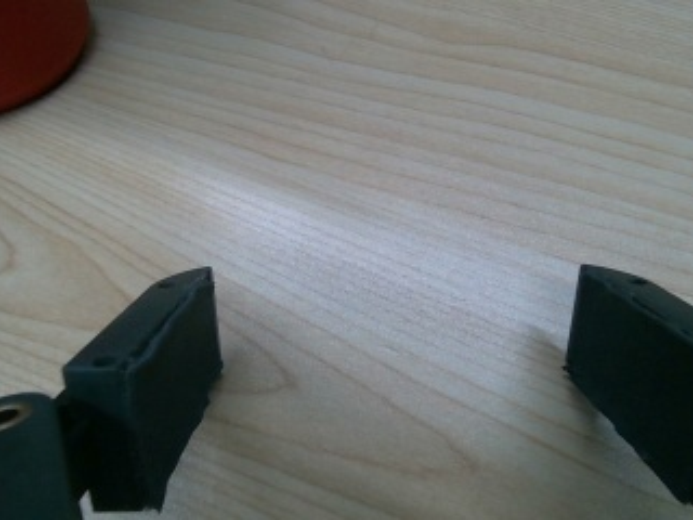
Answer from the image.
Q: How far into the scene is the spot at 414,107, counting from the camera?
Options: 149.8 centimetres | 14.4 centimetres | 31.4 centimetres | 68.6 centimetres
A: 14.4 centimetres
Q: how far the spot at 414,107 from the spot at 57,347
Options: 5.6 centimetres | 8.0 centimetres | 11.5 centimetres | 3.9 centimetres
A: 11.5 centimetres
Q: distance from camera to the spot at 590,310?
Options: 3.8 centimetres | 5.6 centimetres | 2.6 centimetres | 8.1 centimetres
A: 8.1 centimetres
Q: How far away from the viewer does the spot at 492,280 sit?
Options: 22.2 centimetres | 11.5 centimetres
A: 11.5 centimetres
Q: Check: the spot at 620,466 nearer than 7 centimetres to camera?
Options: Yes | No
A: No
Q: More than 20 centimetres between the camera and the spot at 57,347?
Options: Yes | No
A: No
